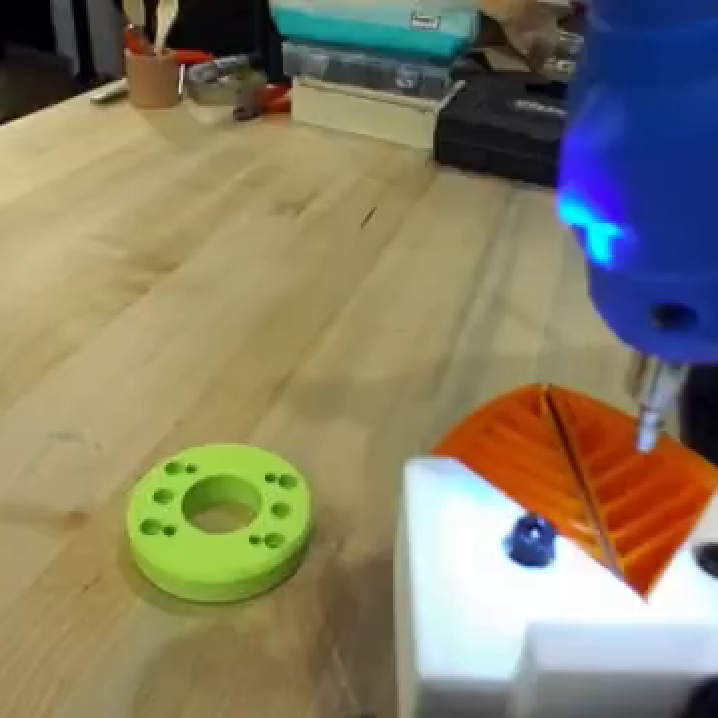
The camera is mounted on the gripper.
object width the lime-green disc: 8.4 cm
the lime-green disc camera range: 31.7 cm
